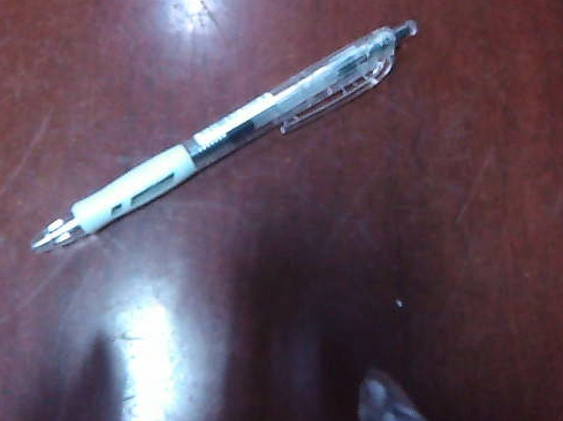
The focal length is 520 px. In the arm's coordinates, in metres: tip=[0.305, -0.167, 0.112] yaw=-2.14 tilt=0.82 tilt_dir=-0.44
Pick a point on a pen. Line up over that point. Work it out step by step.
Pen: at (350, 70)
Going straight down, the gripper lands at: (211, 378)
Gap right in the picture ≈ 0.045 m
Gap up in the picture ≈ 0.098 m
Picture right, in the arm's axes = (cos(yaw), sin(yaw)) = (cos(-2.14), sin(-2.14)) = (-0.539, -0.842)
Picture up, in the arm's axes = (-sin(yaw), cos(yaw)) = (0.842, -0.539)
Move = gap right × picture right + gap up × picture up = 0.045 × (-0.539, -0.842) + 0.098 × (0.842, -0.539) = (0.058, -0.091) m
Goal = tip + move = (0.305, -0.167) + (0.058, -0.091) = (0.363, -0.258) m
Distance to move = √(0.058² + (-0.091)²) = 0.108 m
Already lined up (within 0.02 m)? 0.108 ≥ 0.02, so no
